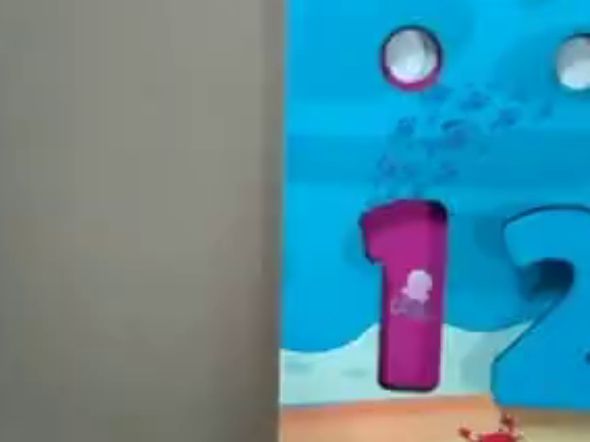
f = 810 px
how far away is the toy board near column 347, row 129 from the camera in this shot
Measure in mm.
About 161 millimeters.
If I'm looking through this camera, how far away is the point at column 266, row 347? Measure in mm.
About 170 millimeters.
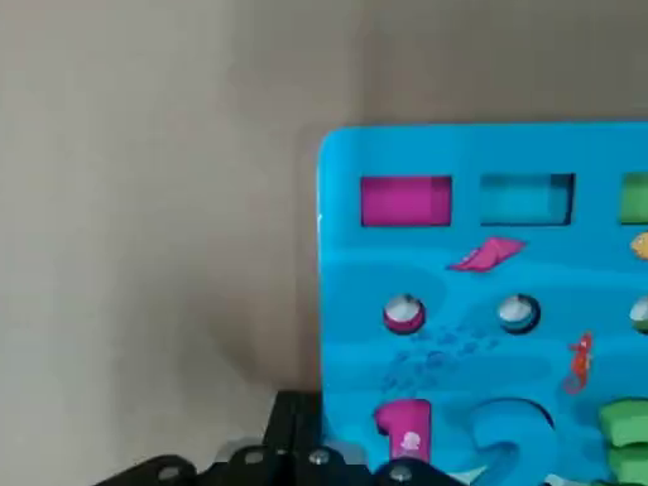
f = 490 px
how far away is the toy board near column 455, row 304 from the camera in this shot
Measure in mm.
About 137 millimeters.
If I'm looking through this camera, how far away is the point at column 545, row 337? Measure in mm.
About 138 millimeters.
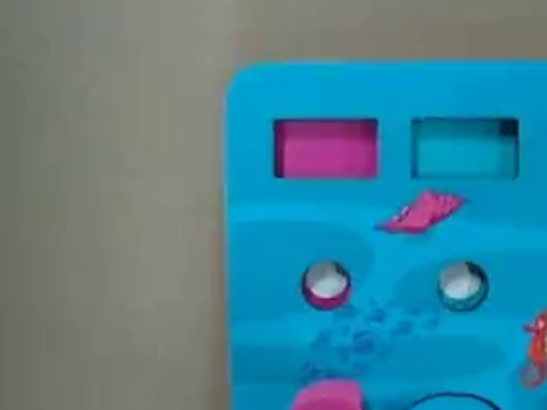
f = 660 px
how far away is the early education toy board near column 539, row 288 from the camera in this shot
Measure in mm.
About 150 millimeters.
If I'm looking through this camera, how far away is the point at column 353, row 155? Measure in mm.
About 160 millimeters.
